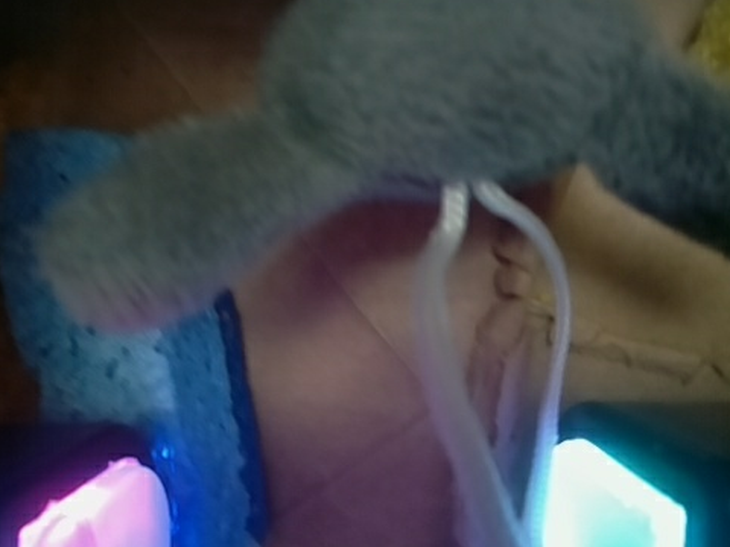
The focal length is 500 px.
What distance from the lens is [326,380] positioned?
8.1 cm

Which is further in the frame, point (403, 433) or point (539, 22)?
point (403, 433)

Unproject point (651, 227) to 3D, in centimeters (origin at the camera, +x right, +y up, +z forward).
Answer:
(4.2, 0.7, 7.5)

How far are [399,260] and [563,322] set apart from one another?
2.6 cm

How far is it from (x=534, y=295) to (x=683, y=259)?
0.022 metres

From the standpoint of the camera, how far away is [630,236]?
0.248 feet

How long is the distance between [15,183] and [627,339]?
9.3 cm

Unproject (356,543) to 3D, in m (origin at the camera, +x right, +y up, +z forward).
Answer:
(-0.001, -0.044, 0.081)

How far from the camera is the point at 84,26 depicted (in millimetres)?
85

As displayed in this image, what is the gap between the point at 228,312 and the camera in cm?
8.1

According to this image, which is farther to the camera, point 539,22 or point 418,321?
point 418,321

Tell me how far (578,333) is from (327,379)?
3.9cm

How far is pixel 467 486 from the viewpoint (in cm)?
7.8

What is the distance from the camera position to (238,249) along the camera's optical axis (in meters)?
0.043

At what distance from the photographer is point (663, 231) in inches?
2.96

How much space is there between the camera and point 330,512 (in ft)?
0.267

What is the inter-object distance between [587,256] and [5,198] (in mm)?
87

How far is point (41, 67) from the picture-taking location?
8.6cm

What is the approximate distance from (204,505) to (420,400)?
0.035m

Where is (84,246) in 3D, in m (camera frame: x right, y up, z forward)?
(-0.022, 0.002, 0.038)

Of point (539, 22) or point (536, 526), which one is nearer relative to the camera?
point (539, 22)
